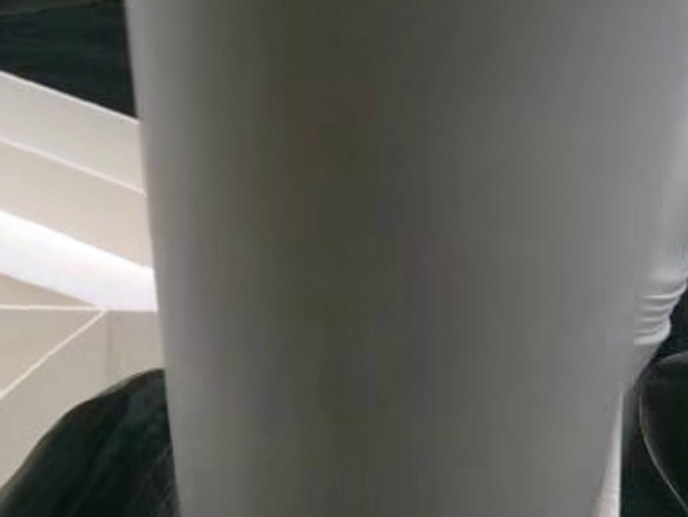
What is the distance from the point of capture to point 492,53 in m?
0.048

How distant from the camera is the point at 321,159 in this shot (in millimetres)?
43

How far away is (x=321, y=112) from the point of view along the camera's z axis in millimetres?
43

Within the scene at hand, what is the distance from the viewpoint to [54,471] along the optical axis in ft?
0.222

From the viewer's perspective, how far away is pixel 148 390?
0.263ft

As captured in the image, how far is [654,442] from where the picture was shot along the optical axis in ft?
0.314

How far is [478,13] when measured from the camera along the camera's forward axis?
2.10 inches

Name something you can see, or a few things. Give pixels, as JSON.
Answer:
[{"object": "leg", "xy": [375, 253]}]
